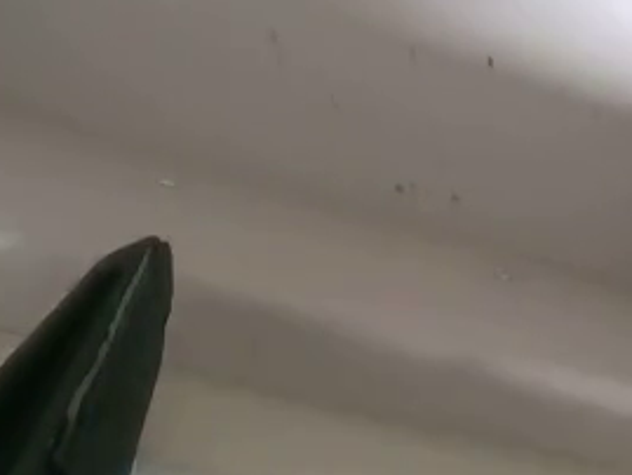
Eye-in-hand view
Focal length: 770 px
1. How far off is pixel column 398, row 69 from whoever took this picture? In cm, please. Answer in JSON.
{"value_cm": 26.4}
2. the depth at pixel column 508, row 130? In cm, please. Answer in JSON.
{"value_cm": 26.7}
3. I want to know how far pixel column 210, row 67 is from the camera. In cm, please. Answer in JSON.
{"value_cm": 26.3}
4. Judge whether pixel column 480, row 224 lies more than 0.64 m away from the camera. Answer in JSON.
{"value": false}
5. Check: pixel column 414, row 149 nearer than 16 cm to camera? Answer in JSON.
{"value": false}
